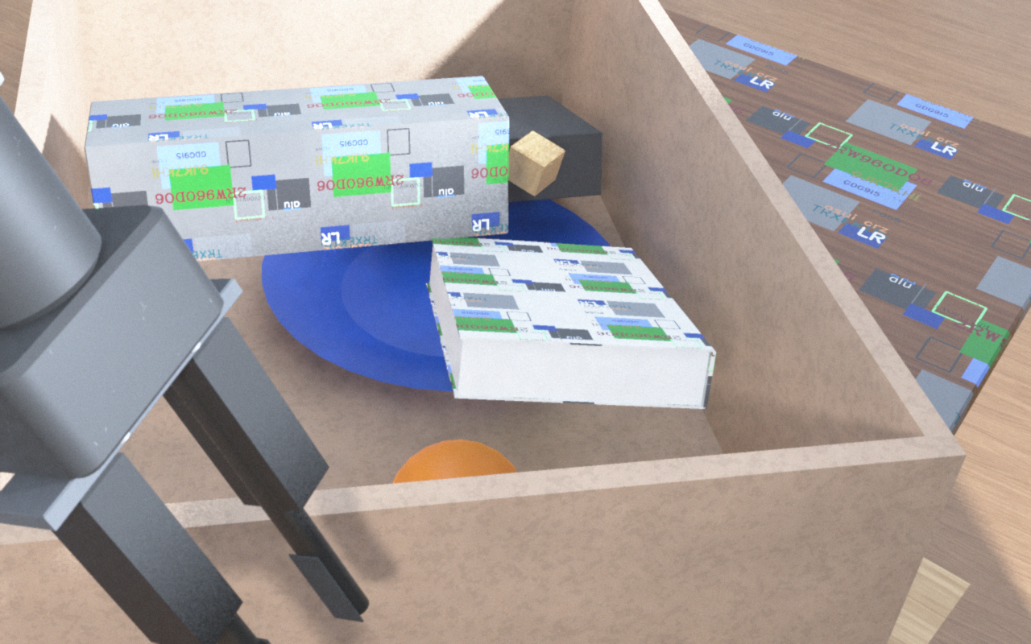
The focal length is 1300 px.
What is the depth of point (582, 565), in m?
0.537
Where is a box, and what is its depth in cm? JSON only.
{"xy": [308, 164], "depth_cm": 69.3}
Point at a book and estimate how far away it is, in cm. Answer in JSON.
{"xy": [563, 326], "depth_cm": 60.5}
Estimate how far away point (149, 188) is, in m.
0.680
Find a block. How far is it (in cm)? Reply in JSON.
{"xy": [534, 163], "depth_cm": 83.6}
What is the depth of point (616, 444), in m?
0.776
